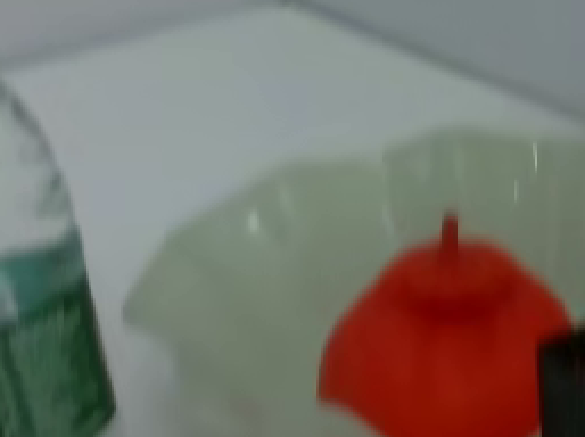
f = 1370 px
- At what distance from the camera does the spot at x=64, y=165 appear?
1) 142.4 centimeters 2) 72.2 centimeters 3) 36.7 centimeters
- 2)
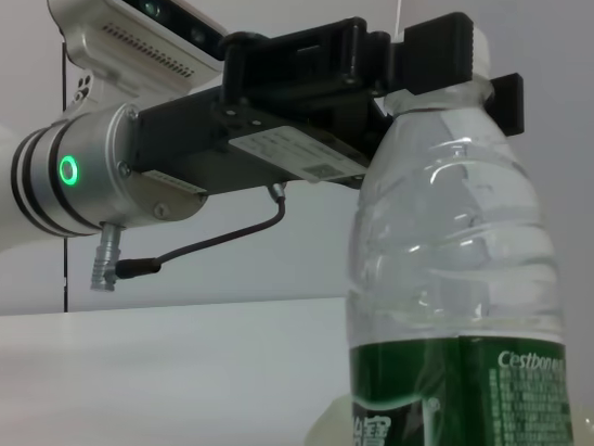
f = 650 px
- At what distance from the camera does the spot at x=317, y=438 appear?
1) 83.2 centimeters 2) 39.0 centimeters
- 2)
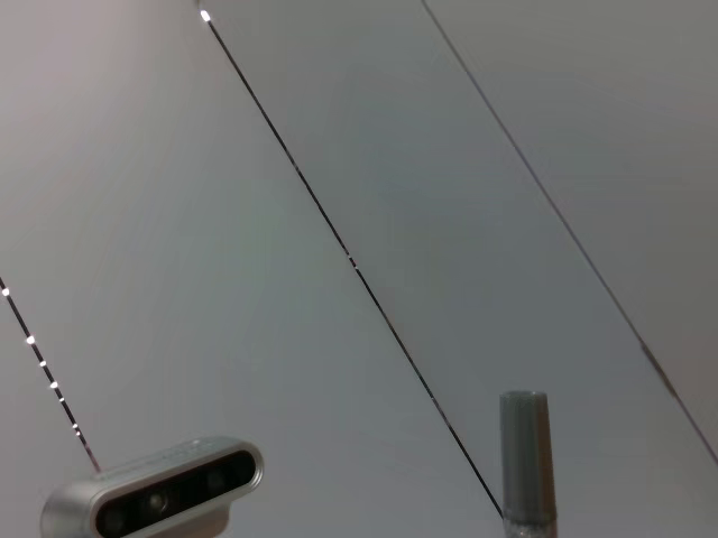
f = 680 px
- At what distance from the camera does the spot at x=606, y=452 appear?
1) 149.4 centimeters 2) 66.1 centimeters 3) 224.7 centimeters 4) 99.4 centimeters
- 2)
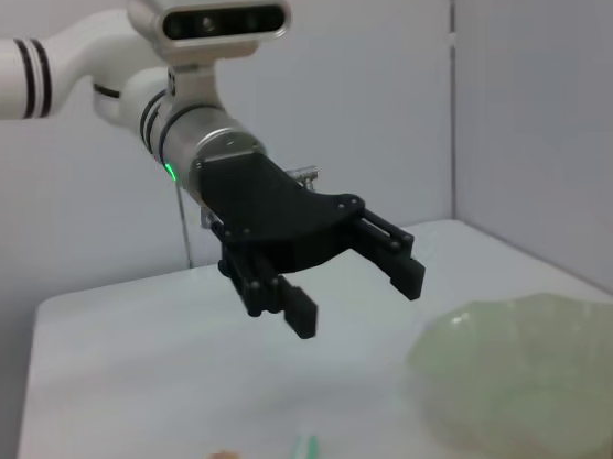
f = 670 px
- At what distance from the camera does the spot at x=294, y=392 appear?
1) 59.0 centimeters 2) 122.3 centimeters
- 1)
